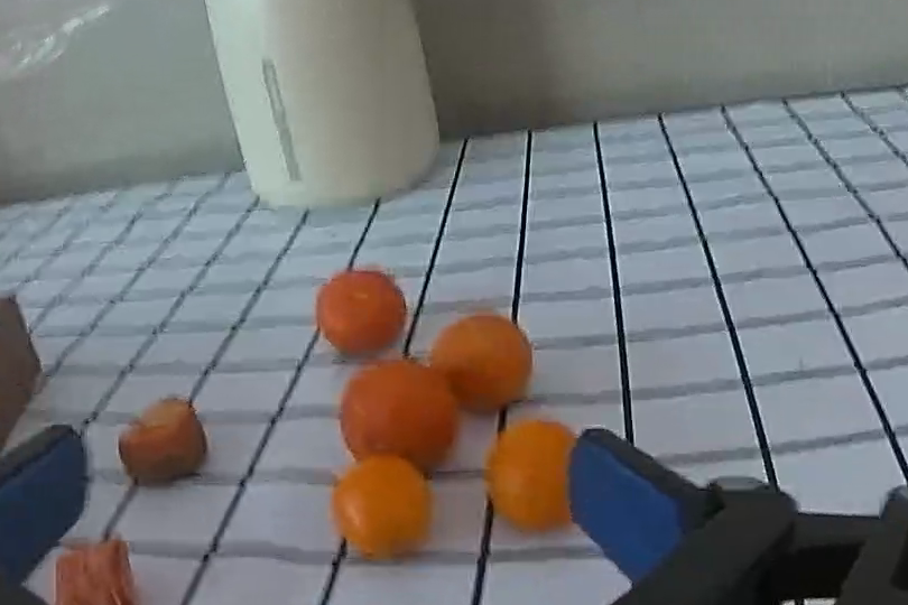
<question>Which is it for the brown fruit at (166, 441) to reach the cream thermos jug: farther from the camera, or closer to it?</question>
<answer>farther</answer>
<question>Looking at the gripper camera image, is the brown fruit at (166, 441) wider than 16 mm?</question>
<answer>yep</answer>
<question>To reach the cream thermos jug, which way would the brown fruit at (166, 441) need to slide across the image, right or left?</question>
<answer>right</answer>
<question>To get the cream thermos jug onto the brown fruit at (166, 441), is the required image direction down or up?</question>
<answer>down</answer>
